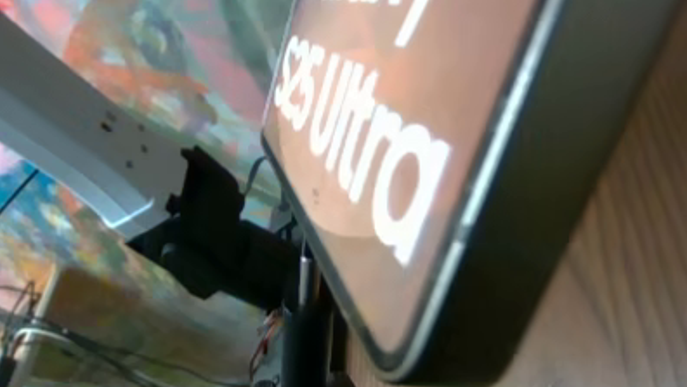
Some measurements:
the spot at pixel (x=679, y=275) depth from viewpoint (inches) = 10.7
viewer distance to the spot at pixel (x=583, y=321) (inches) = 11.6
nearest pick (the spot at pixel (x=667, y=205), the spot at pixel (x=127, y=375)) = spot at pixel (x=667, y=205)
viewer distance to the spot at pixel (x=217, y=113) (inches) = 43.6
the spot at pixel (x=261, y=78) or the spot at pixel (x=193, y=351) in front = spot at pixel (x=261, y=78)
